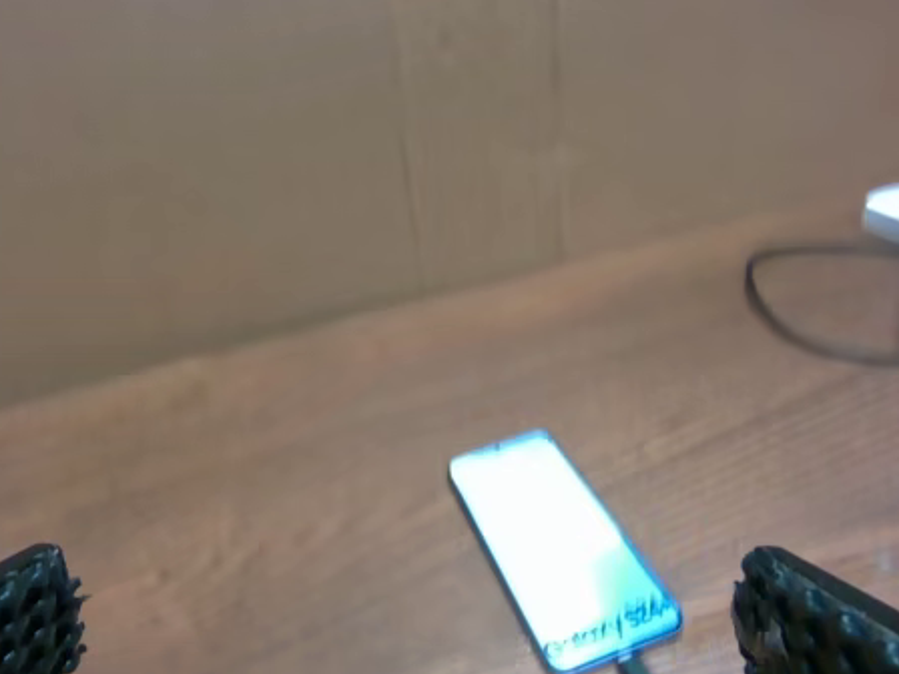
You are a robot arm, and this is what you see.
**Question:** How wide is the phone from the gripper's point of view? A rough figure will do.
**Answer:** Approximately 8 centimeters

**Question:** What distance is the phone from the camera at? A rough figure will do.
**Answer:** Approximately 34 centimeters

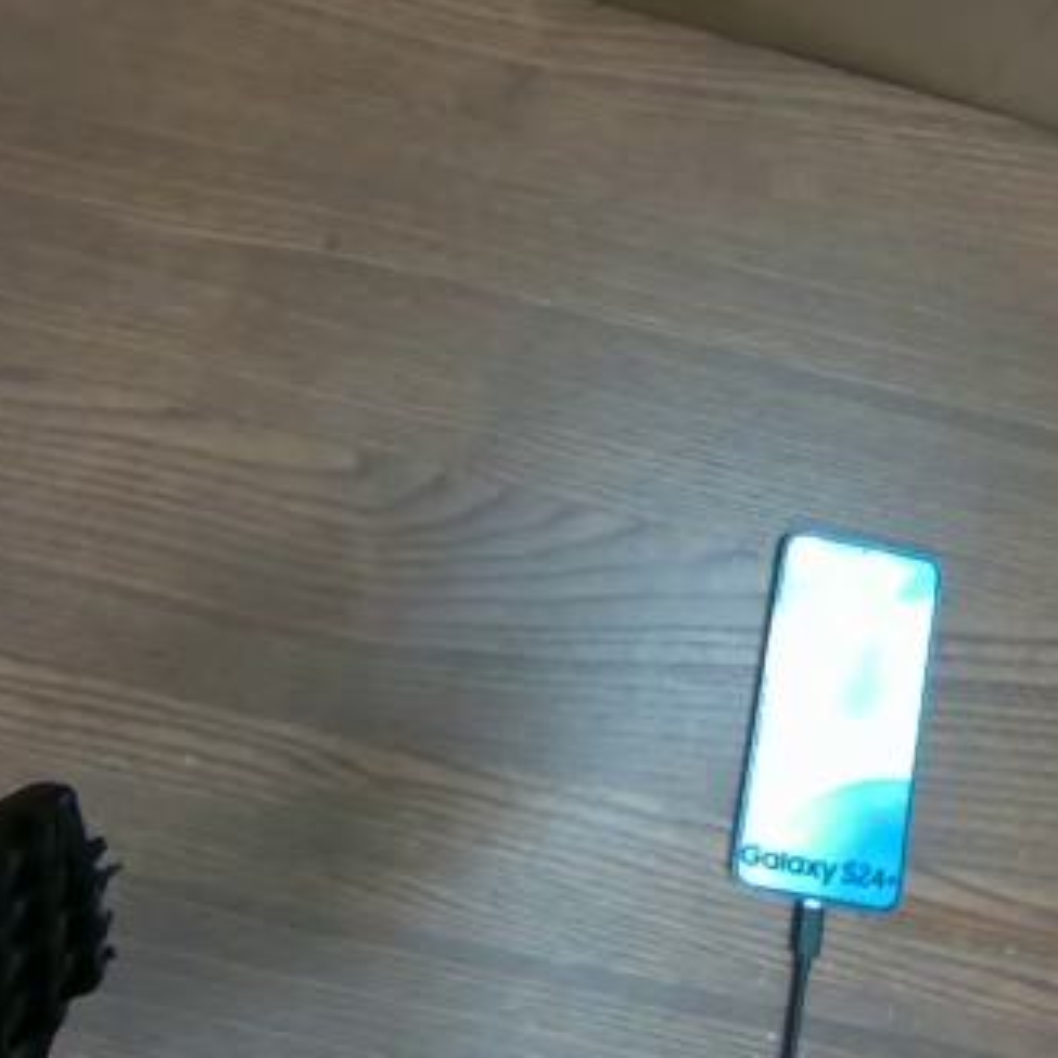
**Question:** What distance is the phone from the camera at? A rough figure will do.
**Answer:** Approximately 49 centimeters

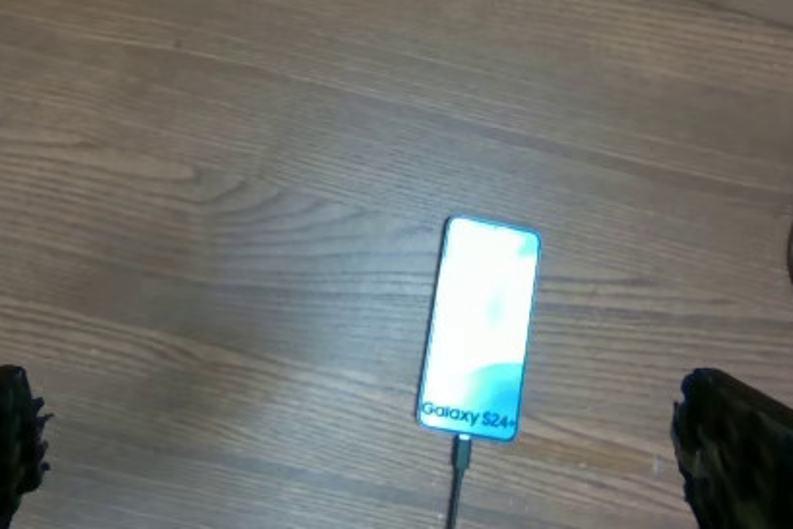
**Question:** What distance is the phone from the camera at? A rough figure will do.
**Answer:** Approximately 49 centimeters

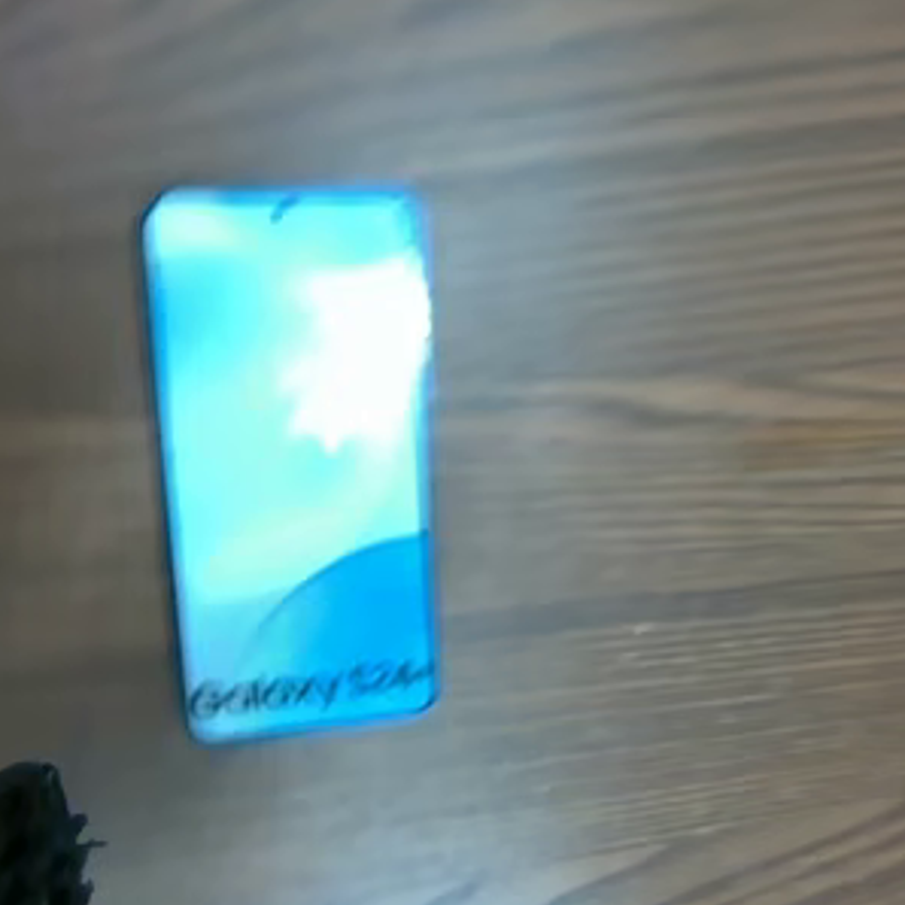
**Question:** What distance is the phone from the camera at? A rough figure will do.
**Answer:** Approximately 28 centimeters

